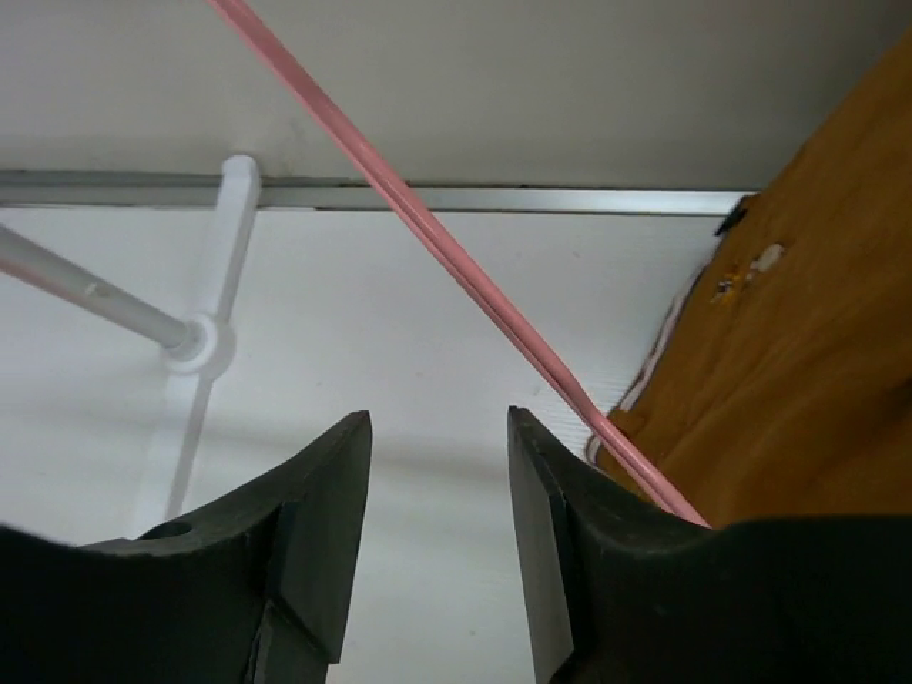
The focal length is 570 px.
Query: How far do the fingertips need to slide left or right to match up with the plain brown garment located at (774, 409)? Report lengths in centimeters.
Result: right by 11.5 cm
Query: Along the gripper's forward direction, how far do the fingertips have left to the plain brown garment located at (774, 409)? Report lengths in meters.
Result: ~0.026 m
